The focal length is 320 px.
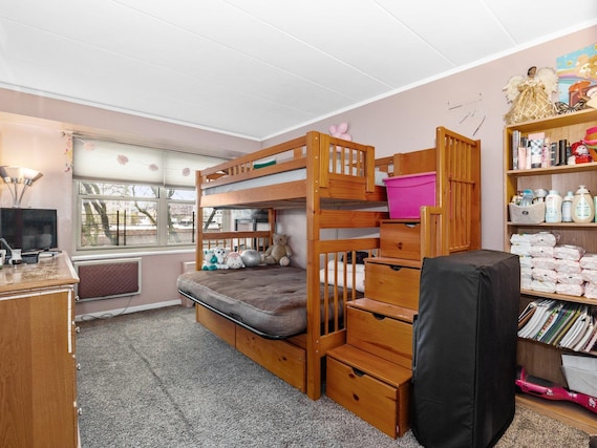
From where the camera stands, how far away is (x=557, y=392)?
1.93 metres

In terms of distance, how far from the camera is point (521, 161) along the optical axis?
215 centimetres

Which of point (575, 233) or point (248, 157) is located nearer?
point (575, 233)

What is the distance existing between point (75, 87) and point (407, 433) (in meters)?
3.89

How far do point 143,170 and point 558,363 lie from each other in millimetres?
4544

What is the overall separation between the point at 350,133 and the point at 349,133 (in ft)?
0.05

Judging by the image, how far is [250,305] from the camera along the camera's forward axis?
2.23 metres

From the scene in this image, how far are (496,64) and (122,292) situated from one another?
435 cm

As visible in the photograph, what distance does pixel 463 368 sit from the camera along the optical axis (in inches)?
57.3

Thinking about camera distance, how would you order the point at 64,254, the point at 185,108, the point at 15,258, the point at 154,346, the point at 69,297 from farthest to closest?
the point at 185,108, the point at 154,346, the point at 64,254, the point at 15,258, the point at 69,297

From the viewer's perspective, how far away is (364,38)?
2224 mm

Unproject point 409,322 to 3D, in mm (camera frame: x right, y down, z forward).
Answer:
(645, 572, 1850)

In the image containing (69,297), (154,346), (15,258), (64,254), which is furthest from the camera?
(154,346)

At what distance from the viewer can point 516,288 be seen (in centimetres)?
185

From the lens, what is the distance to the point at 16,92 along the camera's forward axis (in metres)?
2.99

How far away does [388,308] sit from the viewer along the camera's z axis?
2048 millimetres

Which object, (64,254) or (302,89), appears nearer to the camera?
(64,254)

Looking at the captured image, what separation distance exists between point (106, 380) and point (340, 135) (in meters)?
3.13

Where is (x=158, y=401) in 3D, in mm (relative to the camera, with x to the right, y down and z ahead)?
(-892, 1132, 2005)

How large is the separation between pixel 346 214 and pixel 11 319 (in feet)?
6.03

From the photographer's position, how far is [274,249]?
4.06 metres

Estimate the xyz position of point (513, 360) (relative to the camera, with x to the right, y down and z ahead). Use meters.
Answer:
(1.22, 0.77, 1.82)
